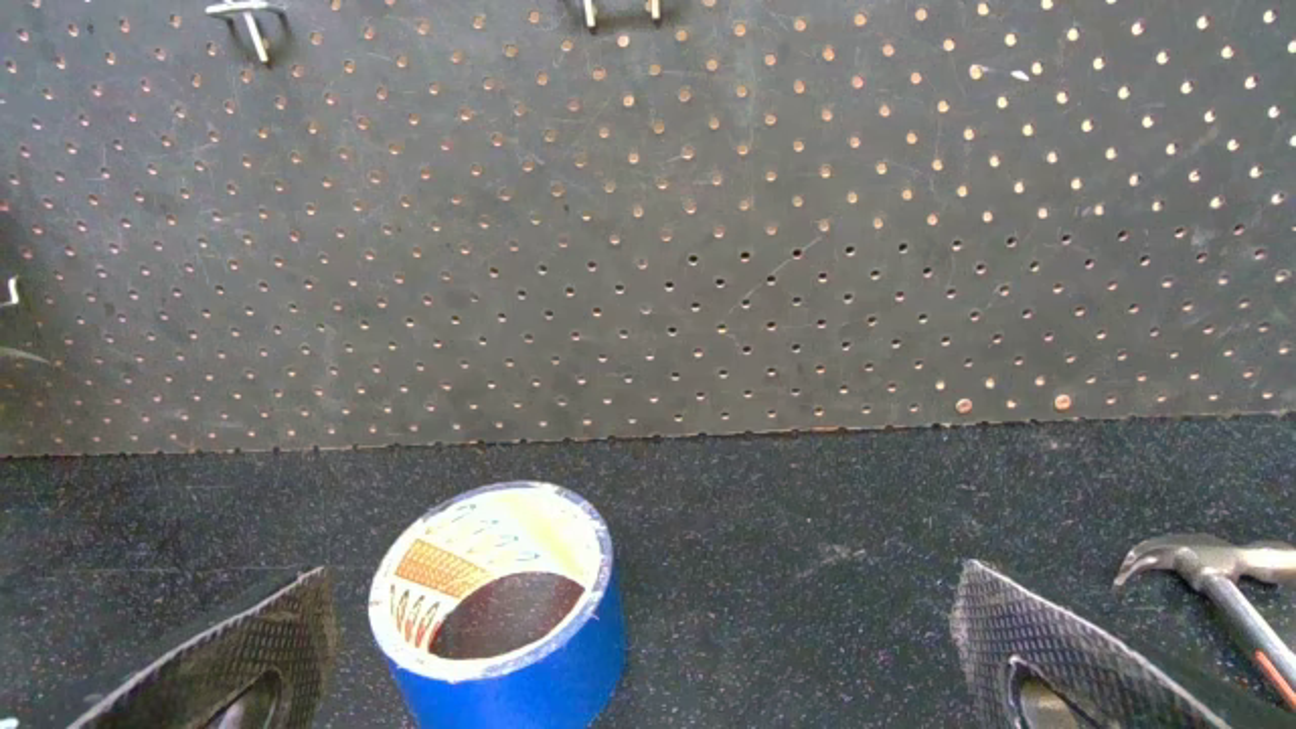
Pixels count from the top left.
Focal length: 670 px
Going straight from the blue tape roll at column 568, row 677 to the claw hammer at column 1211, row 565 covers 25.4 cm.
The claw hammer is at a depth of 26.0 cm.
